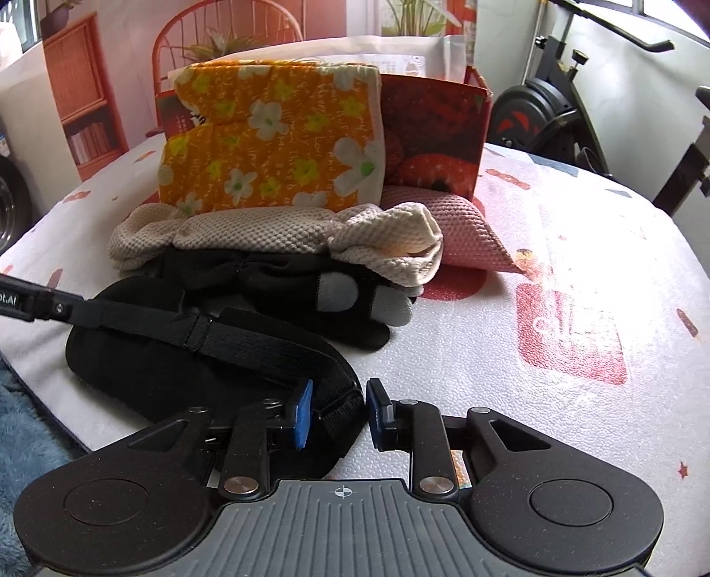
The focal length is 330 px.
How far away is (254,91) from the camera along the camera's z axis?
0.690 ft

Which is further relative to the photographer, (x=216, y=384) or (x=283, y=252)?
(x=283, y=252)

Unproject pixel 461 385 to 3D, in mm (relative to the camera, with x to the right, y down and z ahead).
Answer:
(71, 43, 180)

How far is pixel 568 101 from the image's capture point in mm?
693

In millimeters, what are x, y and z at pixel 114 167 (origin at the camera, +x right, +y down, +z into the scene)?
(-420, -269, 474)

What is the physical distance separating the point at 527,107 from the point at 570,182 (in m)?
0.78

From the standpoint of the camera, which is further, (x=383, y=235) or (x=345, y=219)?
(x=345, y=219)

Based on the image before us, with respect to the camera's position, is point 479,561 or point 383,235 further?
point 383,235

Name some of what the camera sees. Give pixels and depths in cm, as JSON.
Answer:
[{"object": "red box", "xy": [435, 133], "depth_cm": 21.6}, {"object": "orange flowered oven mitt", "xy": [275, 142], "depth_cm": 24.1}, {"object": "pink cloth", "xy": [461, 235], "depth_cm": 22.5}, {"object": "black eye mask", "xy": [146, 369], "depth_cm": 17.0}, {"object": "exercise bike", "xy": [546, 111], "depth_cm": 78.3}, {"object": "cream knit cloth", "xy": [275, 235], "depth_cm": 21.9}]

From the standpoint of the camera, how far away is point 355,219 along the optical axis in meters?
0.20

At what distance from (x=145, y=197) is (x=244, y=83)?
0.24 m

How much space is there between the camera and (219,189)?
0.26m

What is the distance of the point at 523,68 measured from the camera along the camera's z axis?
99.5 cm

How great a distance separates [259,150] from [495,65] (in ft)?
4.50

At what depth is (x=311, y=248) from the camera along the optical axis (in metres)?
0.22

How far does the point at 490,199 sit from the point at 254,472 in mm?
356

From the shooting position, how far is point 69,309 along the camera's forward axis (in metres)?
0.17

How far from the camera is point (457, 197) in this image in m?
0.23
